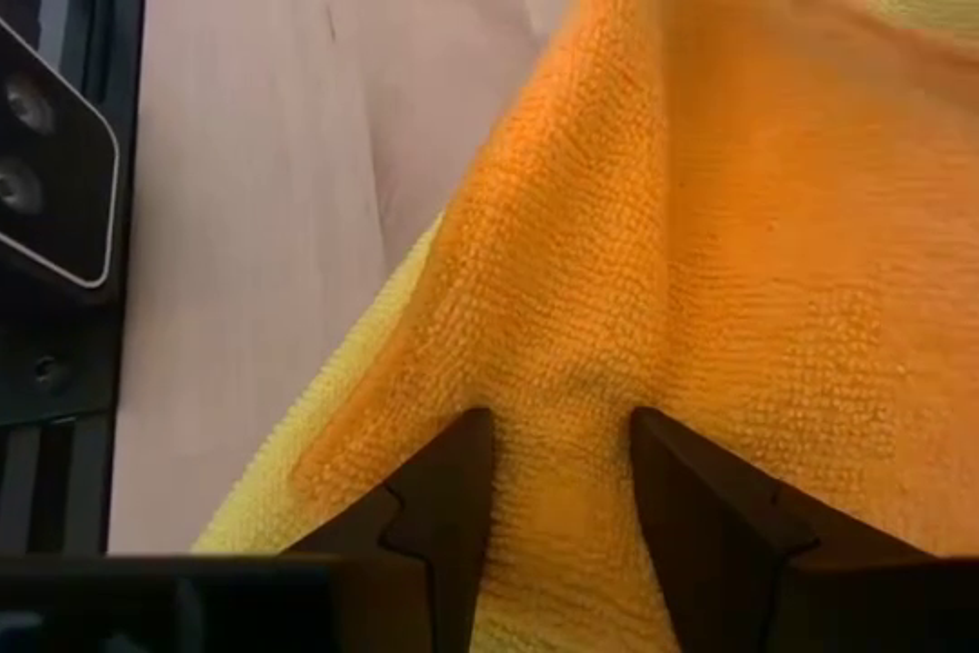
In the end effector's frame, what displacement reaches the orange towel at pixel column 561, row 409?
About 0.2 cm left, 0.6 cm up and 0.3 cm back.

